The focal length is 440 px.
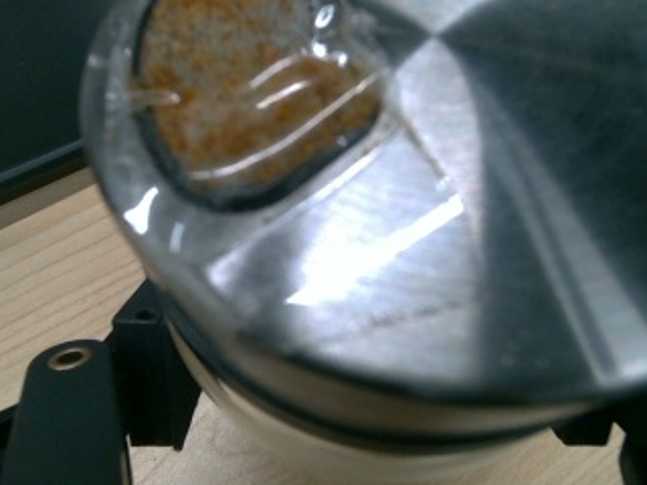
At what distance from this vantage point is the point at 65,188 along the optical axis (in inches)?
5.97

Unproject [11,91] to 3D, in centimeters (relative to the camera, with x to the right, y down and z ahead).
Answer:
(-12.5, -6.0, 16.8)

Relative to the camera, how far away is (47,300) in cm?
13.0

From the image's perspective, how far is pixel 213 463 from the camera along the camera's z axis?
0.108m

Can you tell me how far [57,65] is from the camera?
6.96 inches

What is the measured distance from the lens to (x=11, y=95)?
167 mm

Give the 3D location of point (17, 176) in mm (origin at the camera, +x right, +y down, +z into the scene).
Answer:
(-102, -22, 140)

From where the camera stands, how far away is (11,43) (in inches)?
7.25

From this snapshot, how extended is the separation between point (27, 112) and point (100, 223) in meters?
0.060

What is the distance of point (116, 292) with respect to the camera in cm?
13.2

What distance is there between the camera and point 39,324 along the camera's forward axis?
126mm

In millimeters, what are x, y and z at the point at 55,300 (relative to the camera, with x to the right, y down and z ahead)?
(-82, 18, 130)

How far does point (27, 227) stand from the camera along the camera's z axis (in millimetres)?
143
